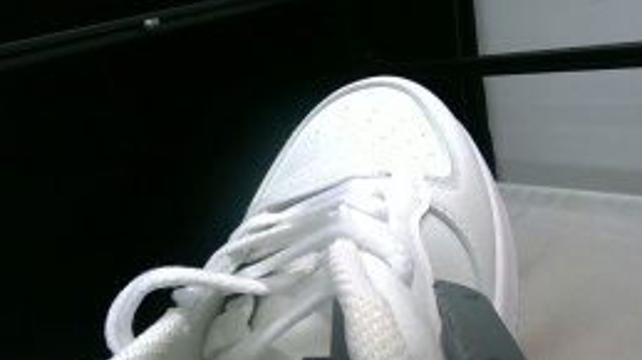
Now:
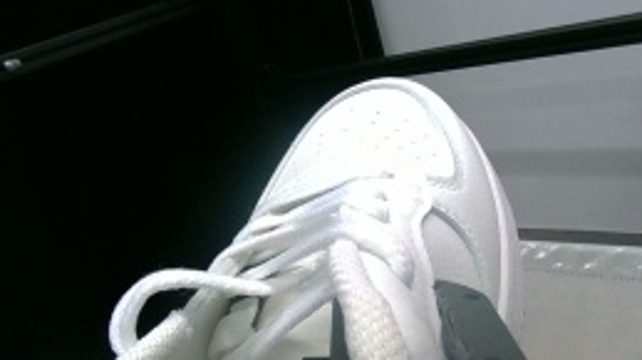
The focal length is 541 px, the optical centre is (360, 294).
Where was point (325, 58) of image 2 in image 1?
[426, 49]
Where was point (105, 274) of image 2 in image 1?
[196, 219]
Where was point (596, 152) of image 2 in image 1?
out of view
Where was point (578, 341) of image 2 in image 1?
[640, 262]
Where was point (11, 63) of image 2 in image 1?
[151, 17]
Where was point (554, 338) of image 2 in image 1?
[618, 259]
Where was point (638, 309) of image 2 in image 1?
out of view
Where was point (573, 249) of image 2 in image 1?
out of view
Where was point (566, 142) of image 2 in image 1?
out of view
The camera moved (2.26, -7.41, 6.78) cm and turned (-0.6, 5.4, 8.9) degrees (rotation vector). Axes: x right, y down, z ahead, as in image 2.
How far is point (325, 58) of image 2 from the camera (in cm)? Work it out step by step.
Match in image 1: (426, 49)
Lens distortion: small
With the camera's turn undone = (426, 49) rotated by (0.6, -5.4, -8.9) degrees = (336, 40)
Parallax in y = 40 - 58 = -18 px
Pixels from centre = 40 - 294 = -254 px
Depth = (focal length × move down - pixels from centre × move ahead) / parallax = (541 × (-7.41) - (-254) × 6.78) / (-18) = (-4008.81 - (-1722.12)) / (-18) = -2286.69 / (-18) = 127.0 cm
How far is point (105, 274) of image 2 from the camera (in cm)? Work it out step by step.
Match in image 1: (196, 219)
Lens distortion: small
With the camera's turn undone = (196, 219) rotated by (0.6, -5.4, -8.9) degrees = (128, 242)
Parallax in y = 242 - 274 = -32 px
Pixels from centre = 242 - 294 = -52 px
Depth = (focal length × move down - pixels from centre × move ahead) / parallax = (541 × (-7.41) - (-52) × 6.78) / (-32) = (-4008.81 - (-352.56)) / (-32) = -3656.25 / (-32) = 114.3 cm
